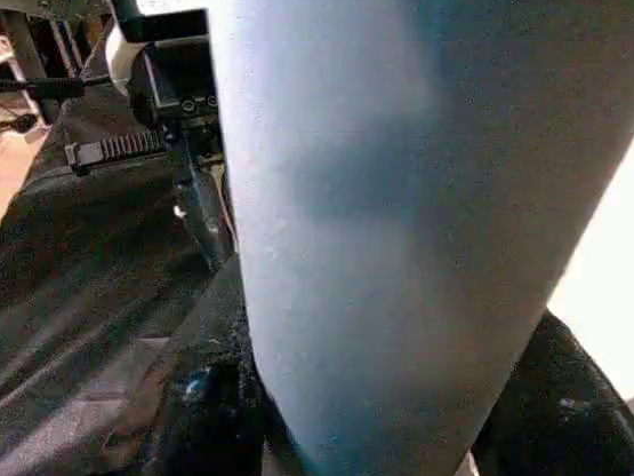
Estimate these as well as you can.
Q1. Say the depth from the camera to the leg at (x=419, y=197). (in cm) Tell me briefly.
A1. 4.7 cm, roughly.

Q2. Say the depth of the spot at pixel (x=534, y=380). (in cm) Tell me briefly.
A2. 7.0 cm, roughly.

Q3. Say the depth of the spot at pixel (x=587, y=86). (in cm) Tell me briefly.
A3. 4.0 cm, roughly.

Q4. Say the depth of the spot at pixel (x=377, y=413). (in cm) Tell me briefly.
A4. 6.6 cm, roughly.

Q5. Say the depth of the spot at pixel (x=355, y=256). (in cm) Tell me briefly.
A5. 5.2 cm, roughly.

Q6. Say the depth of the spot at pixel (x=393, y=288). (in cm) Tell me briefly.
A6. 5.4 cm, roughly.

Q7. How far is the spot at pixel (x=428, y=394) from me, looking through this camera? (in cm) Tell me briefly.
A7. Close to 6.3 cm.

